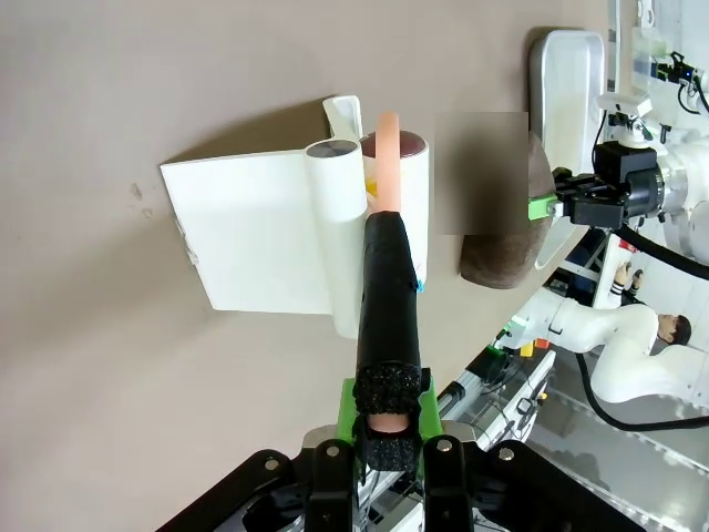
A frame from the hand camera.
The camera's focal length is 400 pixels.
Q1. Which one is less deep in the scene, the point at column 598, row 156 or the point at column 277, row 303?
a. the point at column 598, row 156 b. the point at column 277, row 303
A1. b. the point at column 277, row 303

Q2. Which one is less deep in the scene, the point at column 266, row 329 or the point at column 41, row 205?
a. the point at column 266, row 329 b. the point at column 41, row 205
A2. b. the point at column 41, row 205

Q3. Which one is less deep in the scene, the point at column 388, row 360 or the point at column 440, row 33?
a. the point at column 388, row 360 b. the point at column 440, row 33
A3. a. the point at column 388, row 360

